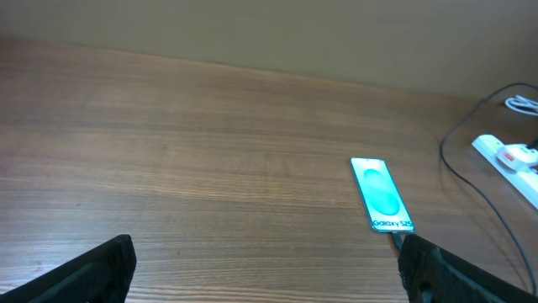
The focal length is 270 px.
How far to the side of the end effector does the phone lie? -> Right: 18.6 centimetres.
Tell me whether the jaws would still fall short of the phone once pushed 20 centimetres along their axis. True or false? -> True.
